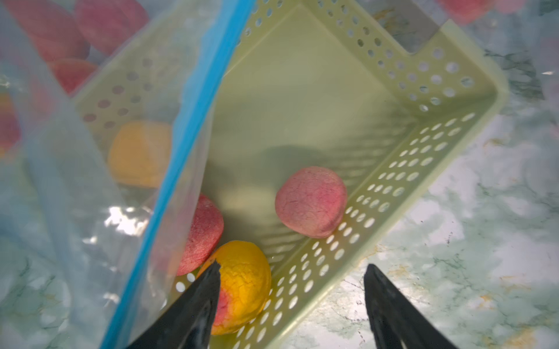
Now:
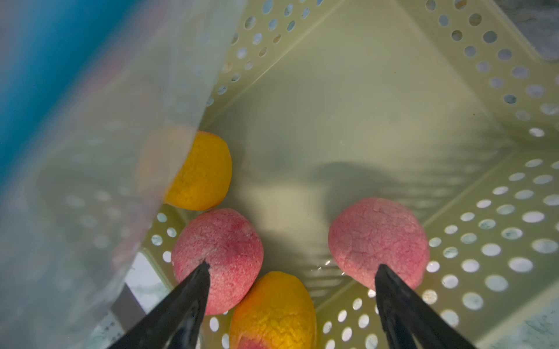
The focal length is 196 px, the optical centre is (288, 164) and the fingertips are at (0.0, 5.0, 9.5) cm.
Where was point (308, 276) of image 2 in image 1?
[266, 244]
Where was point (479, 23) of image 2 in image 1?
[368, 33]
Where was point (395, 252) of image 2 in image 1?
[315, 196]
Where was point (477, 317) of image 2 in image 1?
[367, 231]
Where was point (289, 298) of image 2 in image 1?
[243, 253]
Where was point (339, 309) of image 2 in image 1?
[291, 266]
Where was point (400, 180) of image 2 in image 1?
[334, 156]
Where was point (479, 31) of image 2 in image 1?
[371, 38]
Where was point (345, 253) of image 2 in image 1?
[282, 206]
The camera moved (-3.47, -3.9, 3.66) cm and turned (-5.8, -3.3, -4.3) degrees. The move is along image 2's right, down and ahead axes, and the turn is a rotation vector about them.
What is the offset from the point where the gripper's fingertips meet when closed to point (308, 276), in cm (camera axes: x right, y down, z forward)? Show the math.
Same point in image 1: (266, 244)
Lens distortion: small
Without the rotation = (266, 244) rotated by (5.8, 3.3, 4.3) degrees = (273, 220)
Disparity in y = 220 - 276 = -56 px
Pixels from centre = 220 - 164 = 56 px
Depth = (focal length * move down - pixels from centre * move ahead) / disparity = (196 * (-3.9) - 56 * 3.66) / (-56) = (-764.4 - 204.96) / (-56) = -969.36 / (-56) = 17.3 cm
Right of the camera ~ 1.8 cm
Down from the camera ~ 9.3 cm
From the fingertips = (right, down, depth) - fingertips = (1.8, 9.3, 17.3) - (0.0, 5.0, 9.5) = (1.8, 4.3, 7.8) cm
Would closing now pinch that exact spot? no
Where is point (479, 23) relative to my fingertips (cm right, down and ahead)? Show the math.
Same point in image 1: (368, 33)
Lens distortion: small
Without the rotation = (368, 33) rotated by (5.8, 3.3, 4.3) degrees = (400, 5)
Disparity in x = 400 - 479 = -79 px
Pixels from centre = 400 - 288 = 112 px
Depth = (focal length * move right - pixels from centre * move ahead) / disparity = (196 * (-3.47) - 112 * 3.66) / (-79) = (-680.12 - 409.92) / (-79) = -1090.04 / (-79) = 13.8 cm
Right of the camera ~ 13.5 cm
Down from the camera ~ -9.4 cm
From the fingertips = (right, down, depth) - fingertips = (13.5, -9.4, 13.8) - (0.0, 5.0, 9.5) = (13.5, -14.4, 4.3) cm
Would closing now pinch that exact spot? no
